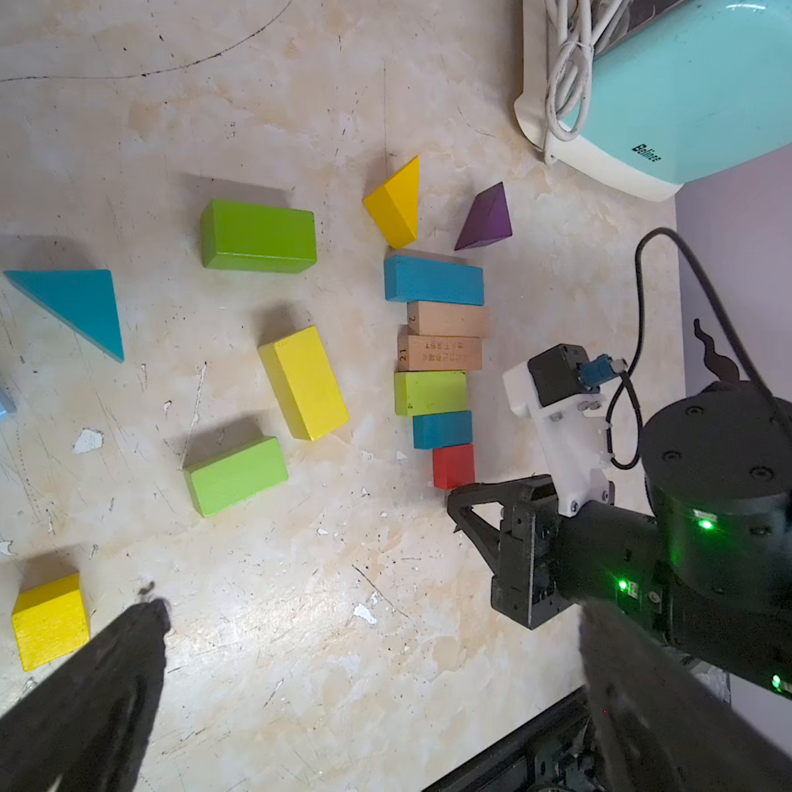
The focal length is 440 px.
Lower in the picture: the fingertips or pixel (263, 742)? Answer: Pixel (263, 742).
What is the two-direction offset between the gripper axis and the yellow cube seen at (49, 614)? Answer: 138 millimeters to the left / 86 millimeters down.
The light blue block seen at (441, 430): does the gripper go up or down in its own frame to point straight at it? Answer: Down.
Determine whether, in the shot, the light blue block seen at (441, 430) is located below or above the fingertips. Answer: Above.
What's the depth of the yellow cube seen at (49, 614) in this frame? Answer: 194 millimeters.
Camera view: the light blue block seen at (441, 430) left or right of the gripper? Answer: Right.
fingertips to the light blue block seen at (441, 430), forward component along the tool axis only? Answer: 219 millimeters.
